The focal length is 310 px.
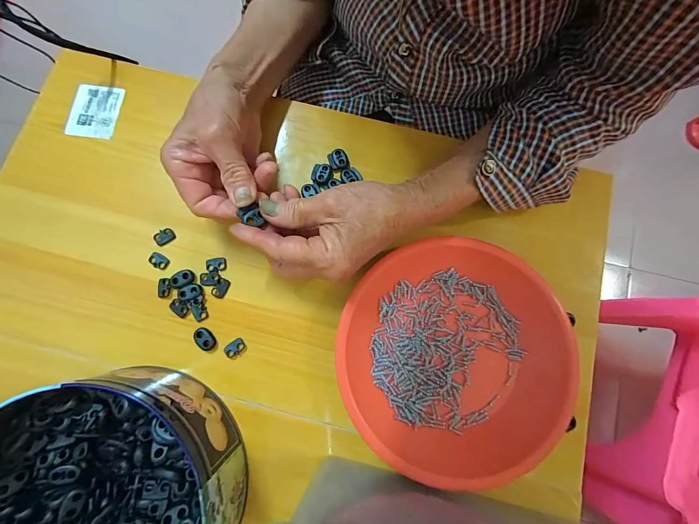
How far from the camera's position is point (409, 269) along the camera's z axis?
0.930ft

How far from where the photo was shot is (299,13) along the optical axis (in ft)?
1.014

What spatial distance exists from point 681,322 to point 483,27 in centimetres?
54.5

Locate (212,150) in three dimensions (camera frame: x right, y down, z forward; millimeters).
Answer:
(-103, -84, 233)

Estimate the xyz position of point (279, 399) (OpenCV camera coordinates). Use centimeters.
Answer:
(-6.2, 12.2, 27.5)

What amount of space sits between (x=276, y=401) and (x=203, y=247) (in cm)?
15.9

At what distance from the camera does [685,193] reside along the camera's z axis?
3.973ft

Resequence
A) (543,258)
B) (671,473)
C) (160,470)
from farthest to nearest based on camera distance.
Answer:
(671,473)
(543,258)
(160,470)

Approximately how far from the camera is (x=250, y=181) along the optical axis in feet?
0.805

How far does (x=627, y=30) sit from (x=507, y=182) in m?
0.109

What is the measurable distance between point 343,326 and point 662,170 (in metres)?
1.733

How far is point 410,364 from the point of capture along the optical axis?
0.894ft

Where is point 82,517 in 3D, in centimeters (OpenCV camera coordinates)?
(-20.0, 19.2, 23.3)

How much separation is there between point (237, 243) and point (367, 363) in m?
0.166

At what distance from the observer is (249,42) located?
28.7cm

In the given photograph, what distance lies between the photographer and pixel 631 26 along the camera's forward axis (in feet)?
0.624

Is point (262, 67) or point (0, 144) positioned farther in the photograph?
point (0, 144)

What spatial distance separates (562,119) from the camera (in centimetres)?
25.6

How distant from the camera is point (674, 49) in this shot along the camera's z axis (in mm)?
187

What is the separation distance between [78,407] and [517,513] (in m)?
0.340

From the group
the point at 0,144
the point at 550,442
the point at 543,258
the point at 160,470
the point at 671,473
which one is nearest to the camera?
the point at 160,470

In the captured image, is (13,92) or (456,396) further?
(13,92)

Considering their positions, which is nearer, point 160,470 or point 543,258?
point 160,470
